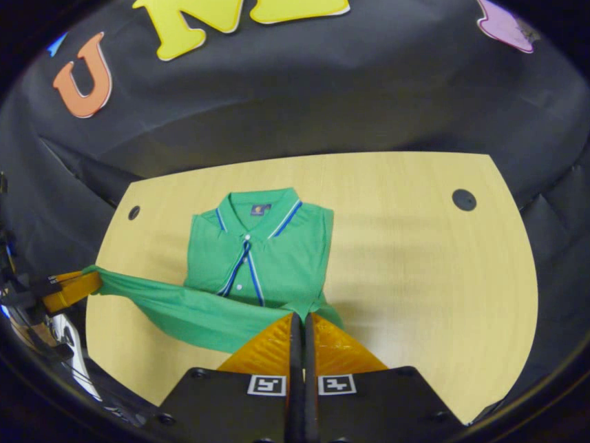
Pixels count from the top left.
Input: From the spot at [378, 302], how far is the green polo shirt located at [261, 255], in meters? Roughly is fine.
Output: I get 0.21m.
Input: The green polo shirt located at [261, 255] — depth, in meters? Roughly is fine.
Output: Depth: 0.38m.
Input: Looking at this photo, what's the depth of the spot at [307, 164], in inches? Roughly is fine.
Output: Depth: 19in.
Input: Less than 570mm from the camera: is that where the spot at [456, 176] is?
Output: yes
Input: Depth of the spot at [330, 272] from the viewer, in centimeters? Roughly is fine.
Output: Looks like 34cm.
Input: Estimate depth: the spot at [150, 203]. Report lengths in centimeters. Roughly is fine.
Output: It's roughly 54cm from the lens.
